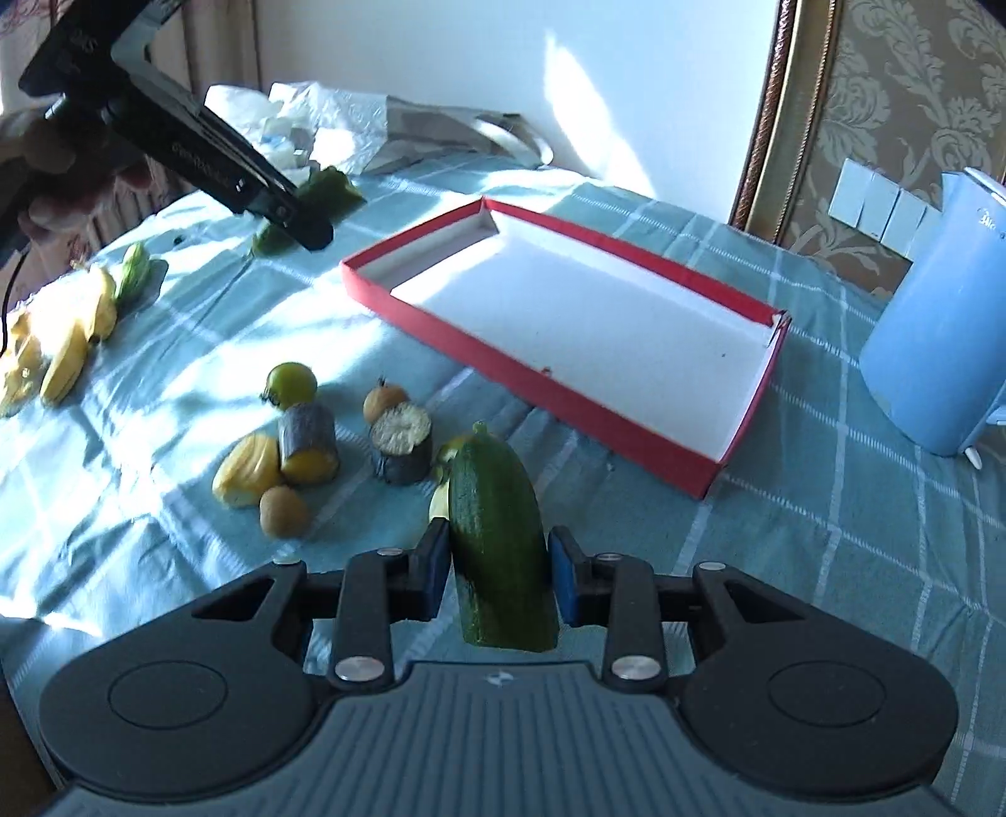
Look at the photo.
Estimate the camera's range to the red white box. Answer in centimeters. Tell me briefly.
Around 32.5 cm.
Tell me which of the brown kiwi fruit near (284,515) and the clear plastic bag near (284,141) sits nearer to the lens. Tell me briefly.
The closer one is the brown kiwi fruit.
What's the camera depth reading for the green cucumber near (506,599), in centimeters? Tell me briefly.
About 12.2 cm from the camera.
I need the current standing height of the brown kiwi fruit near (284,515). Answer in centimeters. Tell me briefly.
I'd say 2.1 cm.
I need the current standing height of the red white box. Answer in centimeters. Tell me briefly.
It's 3.4 cm tall.
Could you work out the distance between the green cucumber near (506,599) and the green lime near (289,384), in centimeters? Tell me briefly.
About 21.6 cm apart.
